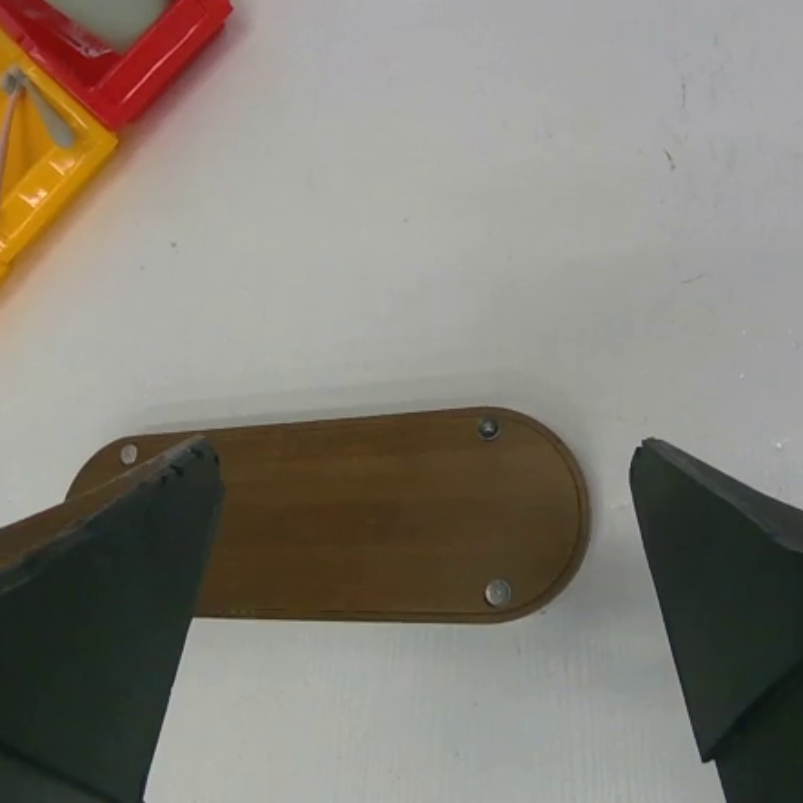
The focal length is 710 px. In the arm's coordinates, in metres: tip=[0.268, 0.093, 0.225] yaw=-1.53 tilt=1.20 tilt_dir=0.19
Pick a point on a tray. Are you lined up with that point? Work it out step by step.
Tray: pixel (360, 513)
Going straight down, the gripper lands at: (571, 525)
Error right in the image: about -0.104 m
Error up in the image: about 0.008 m
Image right, in the arm's axes = (cos(yaw), sin(yaw)) = (cos(-1.53), sin(-1.53)) = (0.041, -0.999)
Image up, in the arm's axes = (-sin(yaw), cos(yaw)) = (0.999, 0.041)
Move = error right * image right + error up * image up = -0.104 * (0.041, -0.999) + 0.008 * (0.999, 0.041) = (0.004, 0.104) m
Target = tip + move = (0.268, 0.093) + (0.004, 0.104) = (0.272, 0.197) m
Length of the move = sqrt(0.004^2 + 0.104^2) = 0.104 m
Lined up (within 0.02 m)? 0.104 >= 0.02, so no
